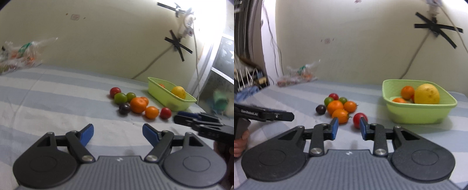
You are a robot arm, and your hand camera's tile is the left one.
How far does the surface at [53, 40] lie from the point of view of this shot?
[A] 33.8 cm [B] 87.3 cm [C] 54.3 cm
A
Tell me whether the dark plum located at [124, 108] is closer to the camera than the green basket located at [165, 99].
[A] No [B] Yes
B
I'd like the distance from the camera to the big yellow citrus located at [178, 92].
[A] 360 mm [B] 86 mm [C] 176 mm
A
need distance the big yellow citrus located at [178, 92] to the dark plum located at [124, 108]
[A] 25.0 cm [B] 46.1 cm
A
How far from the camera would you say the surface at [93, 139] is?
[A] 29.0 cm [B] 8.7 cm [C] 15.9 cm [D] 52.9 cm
C
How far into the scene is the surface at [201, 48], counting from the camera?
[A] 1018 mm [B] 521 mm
B
